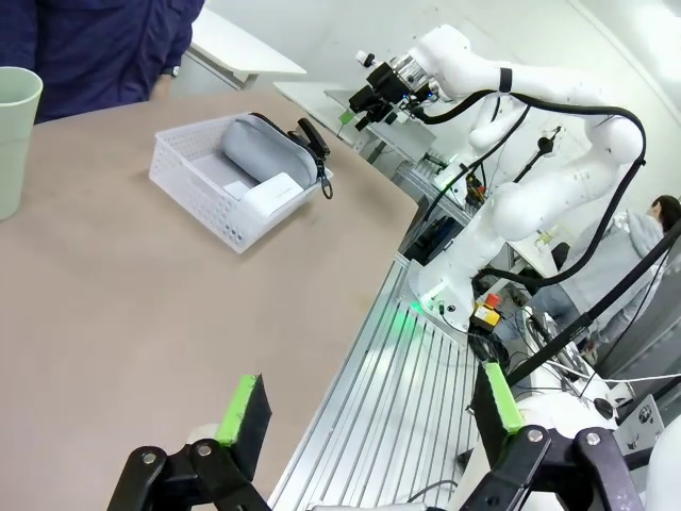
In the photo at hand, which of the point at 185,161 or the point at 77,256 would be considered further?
the point at 185,161

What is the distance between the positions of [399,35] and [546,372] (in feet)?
10.65

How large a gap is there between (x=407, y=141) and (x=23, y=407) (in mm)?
2097

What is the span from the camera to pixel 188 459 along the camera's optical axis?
9.2 cm

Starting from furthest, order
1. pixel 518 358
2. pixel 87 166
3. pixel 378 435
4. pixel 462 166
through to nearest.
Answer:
pixel 462 166, pixel 518 358, pixel 378 435, pixel 87 166

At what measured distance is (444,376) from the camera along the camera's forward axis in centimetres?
85.1

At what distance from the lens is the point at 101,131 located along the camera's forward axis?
53.7 centimetres

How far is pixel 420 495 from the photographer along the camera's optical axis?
560 millimetres

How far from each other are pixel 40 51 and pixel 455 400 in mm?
1085

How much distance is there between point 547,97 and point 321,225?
0.55 metres

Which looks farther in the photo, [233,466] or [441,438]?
[441,438]

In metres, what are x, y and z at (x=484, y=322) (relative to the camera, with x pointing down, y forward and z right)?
(0.172, 1.034, 0.408)

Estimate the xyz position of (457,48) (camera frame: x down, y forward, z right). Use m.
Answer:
(-0.455, 0.713, 0.249)

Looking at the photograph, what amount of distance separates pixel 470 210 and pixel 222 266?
1.81 m

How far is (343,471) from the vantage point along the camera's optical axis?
538 mm

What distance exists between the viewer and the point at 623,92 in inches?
98.68

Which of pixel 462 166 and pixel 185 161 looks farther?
pixel 462 166

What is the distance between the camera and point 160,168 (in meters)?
0.52

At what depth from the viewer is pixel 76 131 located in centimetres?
49.8

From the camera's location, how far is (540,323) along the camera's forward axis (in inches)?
43.75

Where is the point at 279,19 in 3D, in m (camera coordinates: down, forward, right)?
(-2.127, 2.910, -0.540)

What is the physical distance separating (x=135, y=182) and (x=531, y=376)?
39.31 inches

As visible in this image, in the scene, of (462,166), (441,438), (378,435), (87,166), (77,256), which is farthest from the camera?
(462,166)
